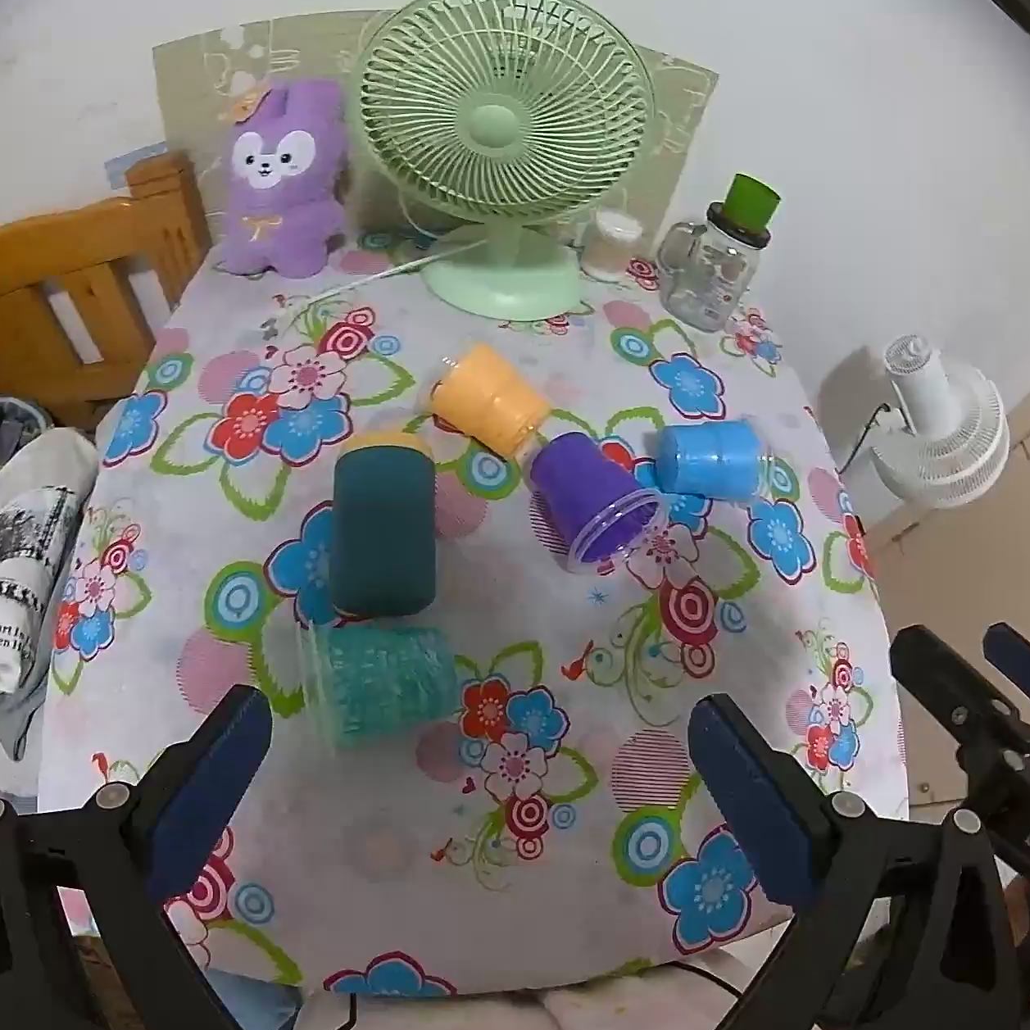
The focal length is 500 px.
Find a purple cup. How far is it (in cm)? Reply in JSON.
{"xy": [601, 508], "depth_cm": 29.3}
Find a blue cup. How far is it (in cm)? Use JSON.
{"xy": [714, 460], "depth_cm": 34.4}
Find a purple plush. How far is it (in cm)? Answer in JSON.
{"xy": [287, 156], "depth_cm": 35.2}
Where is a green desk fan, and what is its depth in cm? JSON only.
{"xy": [505, 134], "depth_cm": 25.3}
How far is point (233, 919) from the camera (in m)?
0.220
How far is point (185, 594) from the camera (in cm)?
30.8
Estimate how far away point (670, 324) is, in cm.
49.4
